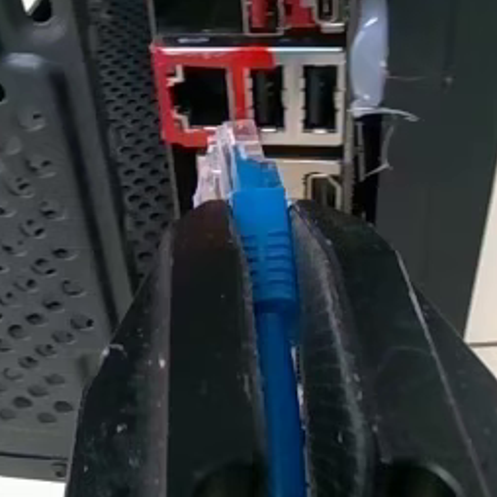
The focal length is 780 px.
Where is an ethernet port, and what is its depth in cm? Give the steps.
Position in the image: (200, 89)
Endpoints: (198, 68), (202, 127)
Size in the image = sqrt((202 - 198)**2 + (127 - 68)**2) = 59 px
True size ~ 1.0 cm
Distance from the camera = focal length * true size / size in the image = 780 * 1.0 / 59 = 13.2 cm
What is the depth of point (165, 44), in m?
0.130
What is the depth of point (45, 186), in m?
0.144
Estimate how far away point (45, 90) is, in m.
0.132
